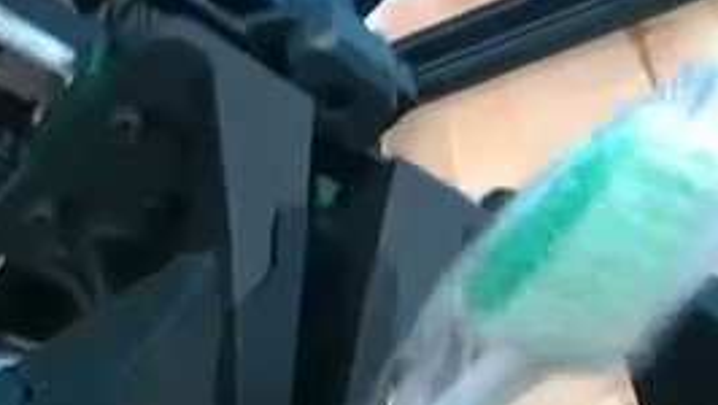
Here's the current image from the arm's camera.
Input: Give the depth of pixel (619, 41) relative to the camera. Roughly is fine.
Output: 58 centimetres.
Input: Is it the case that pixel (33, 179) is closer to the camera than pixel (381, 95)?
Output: Yes.
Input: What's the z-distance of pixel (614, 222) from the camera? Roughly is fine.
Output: 8 centimetres.
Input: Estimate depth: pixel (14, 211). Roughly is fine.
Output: 15 centimetres.
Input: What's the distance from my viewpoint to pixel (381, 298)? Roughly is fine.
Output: 14 centimetres.
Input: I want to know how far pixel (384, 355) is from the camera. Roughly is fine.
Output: 14 centimetres.
